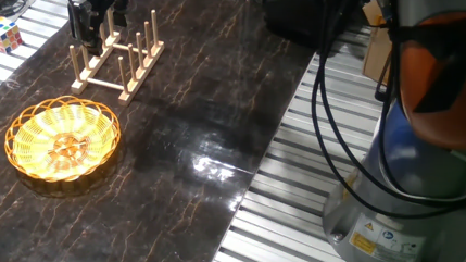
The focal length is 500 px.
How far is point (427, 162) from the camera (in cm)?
53.5
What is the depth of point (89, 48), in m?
0.781
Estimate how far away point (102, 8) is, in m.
0.748
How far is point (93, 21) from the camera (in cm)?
75.4
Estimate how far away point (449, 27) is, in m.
0.458
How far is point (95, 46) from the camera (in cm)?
78.2
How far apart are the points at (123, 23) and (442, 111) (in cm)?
53.3
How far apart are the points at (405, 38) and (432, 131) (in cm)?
9.6
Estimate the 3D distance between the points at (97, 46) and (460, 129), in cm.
51.4
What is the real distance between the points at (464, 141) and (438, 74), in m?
0.072
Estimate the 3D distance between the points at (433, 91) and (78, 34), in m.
0.488
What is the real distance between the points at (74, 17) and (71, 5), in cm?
1.8
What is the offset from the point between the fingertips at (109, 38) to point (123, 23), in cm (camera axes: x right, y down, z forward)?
2.1, -3.1, 2.3
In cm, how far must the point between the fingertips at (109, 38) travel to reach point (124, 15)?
4.8
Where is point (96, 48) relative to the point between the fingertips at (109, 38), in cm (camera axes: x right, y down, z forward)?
-1.5, 2.4, -4.4
